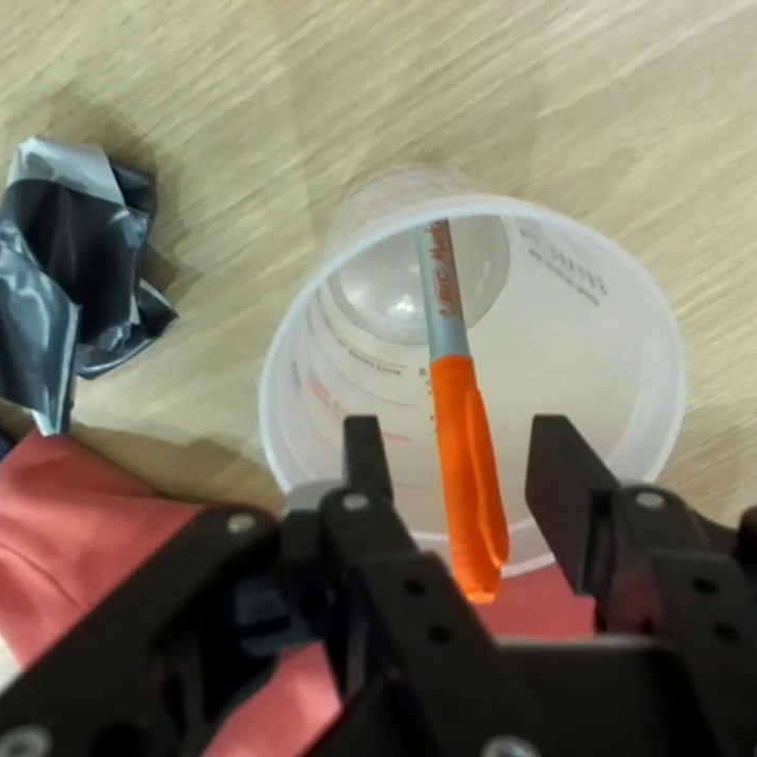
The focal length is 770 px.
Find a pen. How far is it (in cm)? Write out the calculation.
Location: (456, 411)
Endpoints: (432, 415), (483, 408)
Size in pixels = sqrt((483 - 432)**2 + (415 - 408)**2) = 51 px
True size ~ 1.3 cm
Distance from the camera = focal length * true size / size in pixels = 770 * 1.3 / 51 = 19.6 cm
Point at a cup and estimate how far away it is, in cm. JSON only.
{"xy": [570, 348], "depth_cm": 21.7}
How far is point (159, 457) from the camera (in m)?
0.301
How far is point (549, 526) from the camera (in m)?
0.160
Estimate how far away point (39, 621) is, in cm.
28.6
